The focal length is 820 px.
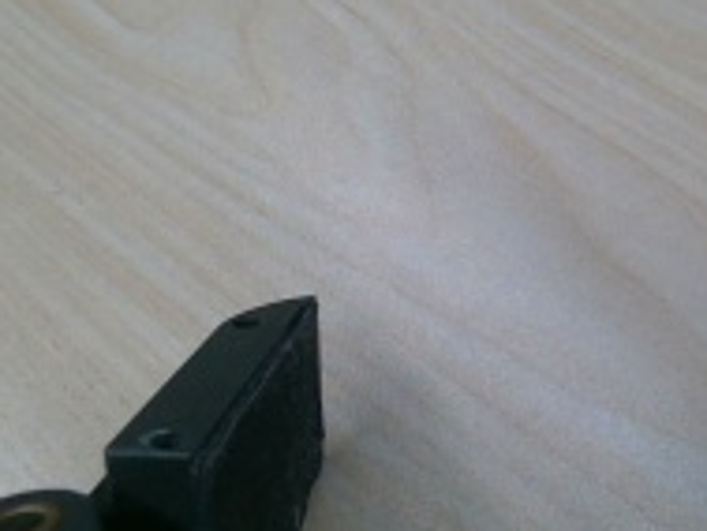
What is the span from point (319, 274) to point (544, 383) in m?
0.038

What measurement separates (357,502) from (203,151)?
6.6 cm

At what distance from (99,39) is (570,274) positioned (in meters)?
0.098

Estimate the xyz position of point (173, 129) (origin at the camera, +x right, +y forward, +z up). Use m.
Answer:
(-0.029, 0.145, 0.023)

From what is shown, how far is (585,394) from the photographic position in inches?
4.26

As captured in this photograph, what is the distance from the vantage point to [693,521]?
0.097 meters

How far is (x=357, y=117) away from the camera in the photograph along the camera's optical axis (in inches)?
5.55

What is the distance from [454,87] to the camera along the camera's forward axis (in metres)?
0.141

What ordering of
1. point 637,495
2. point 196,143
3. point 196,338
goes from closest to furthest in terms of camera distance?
point 637,495, point 196,338, point 196,143

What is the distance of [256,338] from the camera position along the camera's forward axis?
0.268ft

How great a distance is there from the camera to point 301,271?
0.126m

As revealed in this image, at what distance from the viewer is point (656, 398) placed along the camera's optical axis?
106mm

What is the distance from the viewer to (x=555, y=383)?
11.0cm

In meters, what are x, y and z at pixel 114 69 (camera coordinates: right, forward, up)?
(-0.041, 0.155, 0.035)

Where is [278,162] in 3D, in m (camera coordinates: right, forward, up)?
(-0.012, 0.138, 0.017)

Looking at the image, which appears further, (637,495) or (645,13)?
(645,13)

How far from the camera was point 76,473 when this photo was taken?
114 millimetres

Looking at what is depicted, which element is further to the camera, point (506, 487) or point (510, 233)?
point (510, 233)

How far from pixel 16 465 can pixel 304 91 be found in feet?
0.242

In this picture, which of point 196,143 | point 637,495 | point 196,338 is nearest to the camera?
point 637,495

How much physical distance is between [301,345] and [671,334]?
0.186 ft

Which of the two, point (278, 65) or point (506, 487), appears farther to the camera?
point (278, 65)
